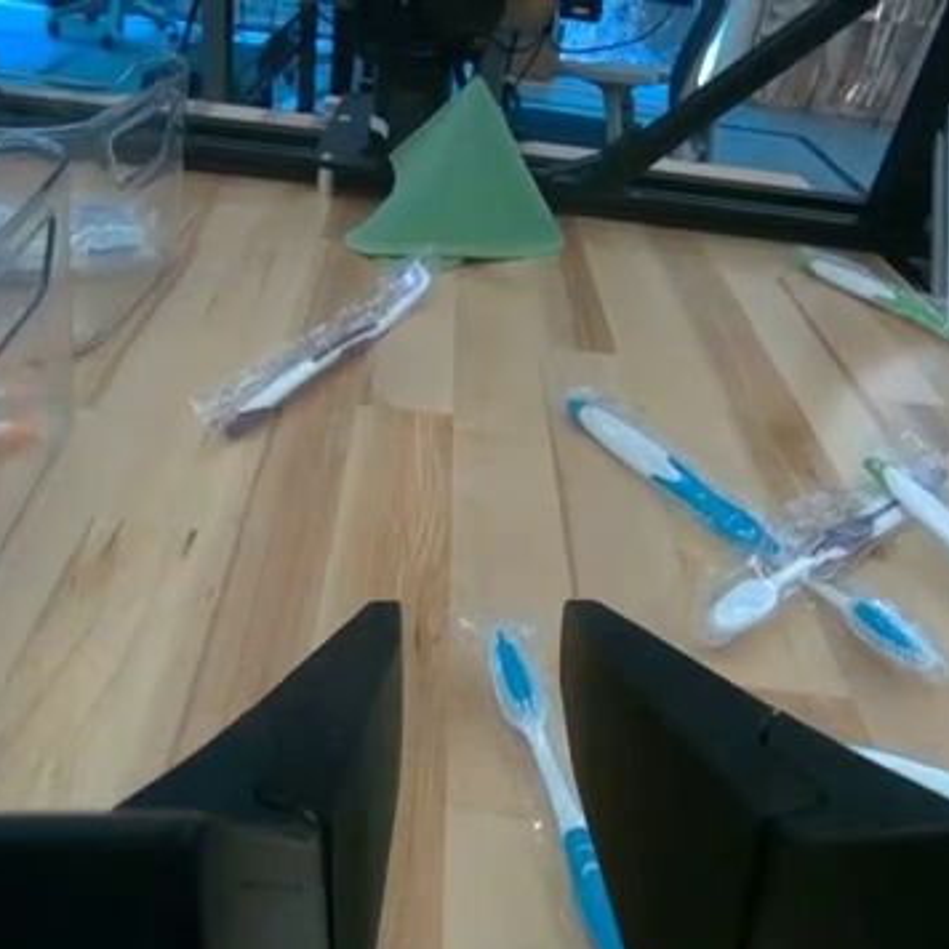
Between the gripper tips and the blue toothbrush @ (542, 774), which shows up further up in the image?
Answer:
the gripper tips
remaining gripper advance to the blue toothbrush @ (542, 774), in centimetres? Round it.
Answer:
11
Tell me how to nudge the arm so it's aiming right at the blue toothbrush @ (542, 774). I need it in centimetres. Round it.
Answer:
right: 3, down: 11
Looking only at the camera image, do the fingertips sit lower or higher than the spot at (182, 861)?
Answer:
higher
